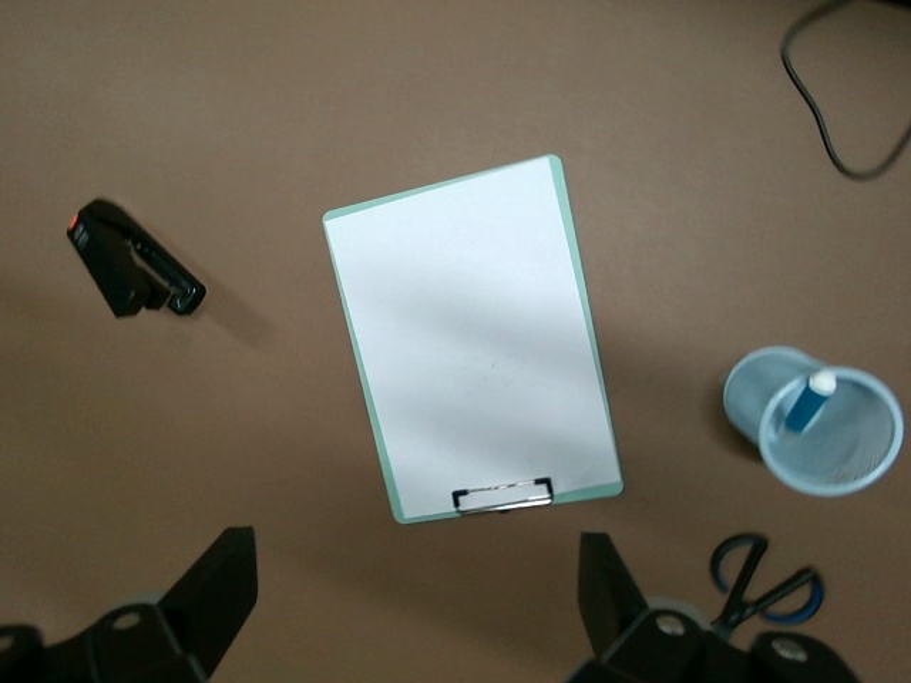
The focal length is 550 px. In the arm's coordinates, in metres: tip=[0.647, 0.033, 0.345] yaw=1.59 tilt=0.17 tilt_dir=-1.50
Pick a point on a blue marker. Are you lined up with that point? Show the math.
Blue marker: at (806, 406)
Where the gripper would land: (509, 362)
Offset right in the picture ≈ 0.215 m
Offset up in the picture ≈ -0.015 m
Picture right, in the arm's axes = (cos(yaw), sin(yaw)) = (cos(1.59), sin(1.59)) = (-0.019, 1.000)
Picture up, in the arm's axes = (-sin(yaw), cos(yaw)) = (-1.000, -0.019)
Move = offset right · picture right + offset up · picture up = 0.215 · (-0.019, 1.000) + (-0.015) · (-1.000, -0.019) = (0.011, 0.215) m
Goal = tip + move = (0.647, 0.033) + (0.011, 0.215) = (0.658, 0.248) m
Distance to move = √(0.011² + 0.215²) = 0.215 m
Lined up (within 0.02 m)? 0.215 ≥ 0.02, so no
